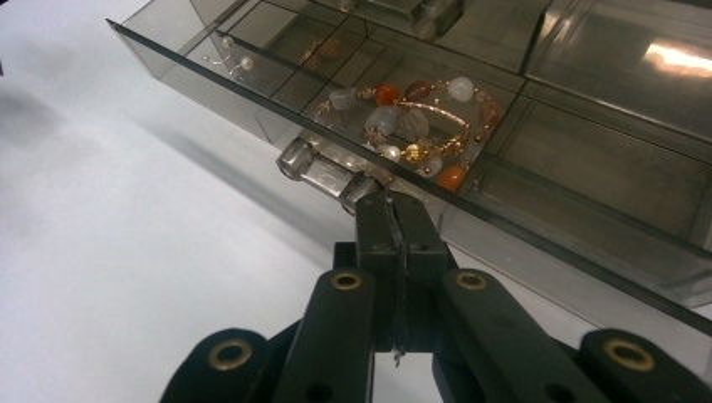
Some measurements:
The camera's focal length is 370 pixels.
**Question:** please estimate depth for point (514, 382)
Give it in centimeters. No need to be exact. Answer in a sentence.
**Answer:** Point (514, 382) sits 5 centimeters from the camera.

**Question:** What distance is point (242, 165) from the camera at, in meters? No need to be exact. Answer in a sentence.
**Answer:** The depth of point (242, 165) is 0.19 meters.

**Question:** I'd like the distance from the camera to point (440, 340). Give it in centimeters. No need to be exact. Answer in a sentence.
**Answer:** Along the camera's viewing axis, point (440, 340) is 7 centimeters out.

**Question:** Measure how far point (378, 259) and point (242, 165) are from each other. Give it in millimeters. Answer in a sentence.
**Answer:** distance from point (378, 259) to point (242, 165) is roughly 131 millimeters

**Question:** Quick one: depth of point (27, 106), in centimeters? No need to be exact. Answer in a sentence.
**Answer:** The estimated depth of point (27, 106) from the camera is 23 centimeters.

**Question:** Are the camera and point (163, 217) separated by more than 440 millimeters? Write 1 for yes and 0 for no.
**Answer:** 0

